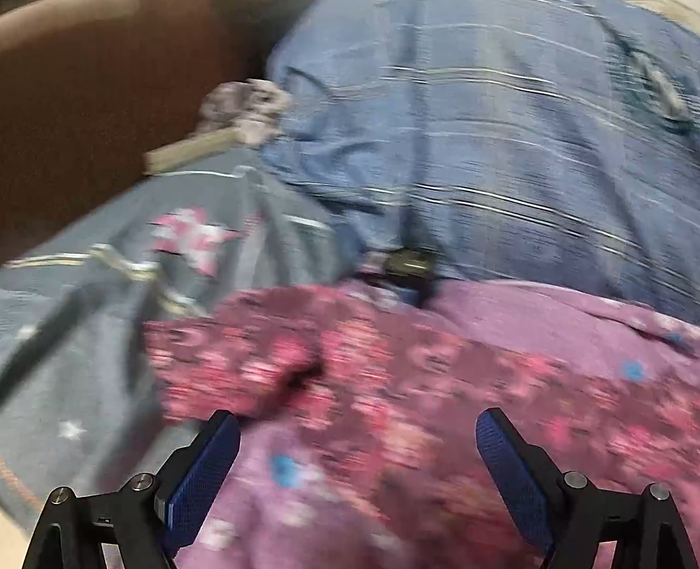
Query: Please tell me the depth of the spot at [103, 499] as seen from the camera.
1. 0.026m
2. 0.051m
Result: 2
Query: How far back from the lens is the spot at [330, 148]?
1. 0.568m
2. 0.896m
3. 0.228m
4. 0.360m
Result: 4
Query: Need depth of the spot at [443, 98] from the camera.
1. 0.140m
2. 0.204m
3. 0.296m
Result: 3
Query: Camera-to-spot at [516, 247] range?
1. 0.314m
2. 0.185m
Result: 1
Query: Check if the spot at [226, 222] is closer to camera than the spot at [204, 303].
1. No
2. Yes
Result: 1
Query: How far do you reckon the spot at [204, 303] is from the spot at [516, 247]?
1. 0.042m
2. 0.158m
3. 0.308m
4. 0.081m
Result: 3
